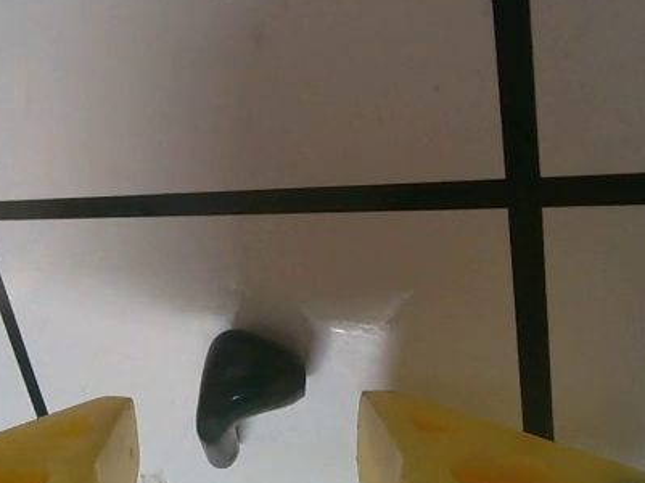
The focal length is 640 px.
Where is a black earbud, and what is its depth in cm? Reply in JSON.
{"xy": [251, 385], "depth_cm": 9.8}
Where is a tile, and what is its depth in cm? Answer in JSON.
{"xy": [201, 8], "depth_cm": 8.8}
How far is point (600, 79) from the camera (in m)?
0.07
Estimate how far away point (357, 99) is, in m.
0.08
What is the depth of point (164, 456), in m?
0.13
